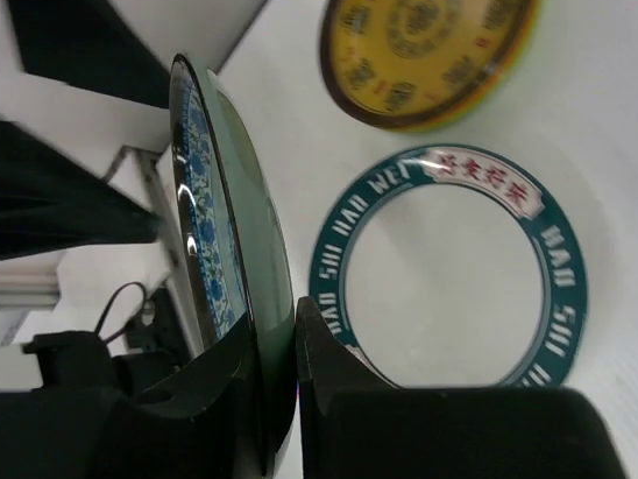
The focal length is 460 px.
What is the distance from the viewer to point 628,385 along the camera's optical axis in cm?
23.3

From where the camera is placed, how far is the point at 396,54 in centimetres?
31.7

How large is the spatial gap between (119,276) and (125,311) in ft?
0.156

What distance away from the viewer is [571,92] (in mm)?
264

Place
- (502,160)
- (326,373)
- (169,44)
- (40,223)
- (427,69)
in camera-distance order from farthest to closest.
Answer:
(169,44) > (427,69) > (502,160) > (40,223) > (326,373)

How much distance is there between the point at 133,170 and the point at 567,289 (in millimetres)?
518

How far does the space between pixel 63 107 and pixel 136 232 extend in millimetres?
442

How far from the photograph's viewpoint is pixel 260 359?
4.33 inches

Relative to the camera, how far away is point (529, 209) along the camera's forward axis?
0.256 m

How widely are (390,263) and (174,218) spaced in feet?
0.984

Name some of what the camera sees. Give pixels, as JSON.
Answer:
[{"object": "plate", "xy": [232, 267]}]

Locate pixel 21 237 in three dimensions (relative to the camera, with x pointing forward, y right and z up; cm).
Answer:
(16.6, -11.1, 0.1)

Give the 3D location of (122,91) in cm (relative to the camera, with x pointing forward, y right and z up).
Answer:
(22.5, -9.8, 7.4)

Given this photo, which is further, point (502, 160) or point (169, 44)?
point (169, 44)

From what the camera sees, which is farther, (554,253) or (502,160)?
(502,160)

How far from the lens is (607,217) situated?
9.72 inches

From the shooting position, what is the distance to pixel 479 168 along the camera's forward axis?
0.908 feet

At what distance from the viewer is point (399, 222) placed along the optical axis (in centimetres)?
31.5
